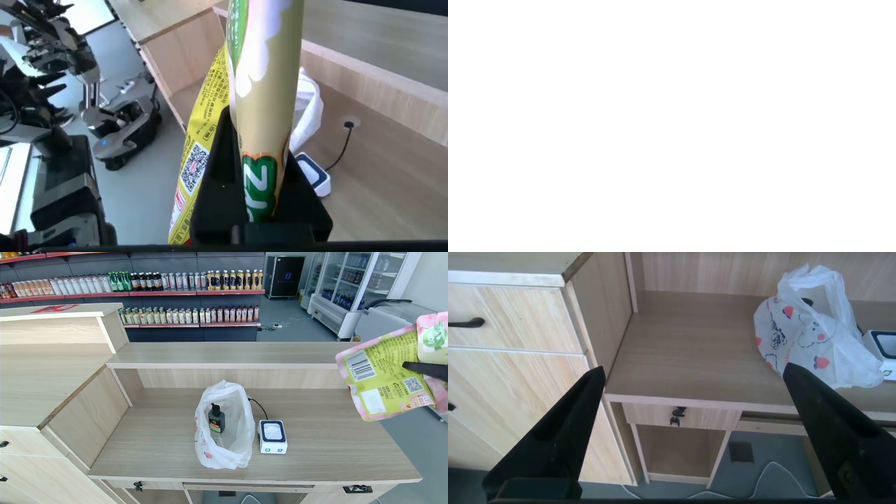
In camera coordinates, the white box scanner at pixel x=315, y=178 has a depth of 21.2 inches.
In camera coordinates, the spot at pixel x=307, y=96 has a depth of 25.8 inches.
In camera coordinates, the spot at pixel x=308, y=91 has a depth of 25.0 inches.
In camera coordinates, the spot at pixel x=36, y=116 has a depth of 25.4 inches.
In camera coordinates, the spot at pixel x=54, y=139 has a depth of 27.9 inches.
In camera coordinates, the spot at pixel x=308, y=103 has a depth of 26.4 inches.
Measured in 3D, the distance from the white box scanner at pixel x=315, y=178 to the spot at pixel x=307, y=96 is 9.5 inches.
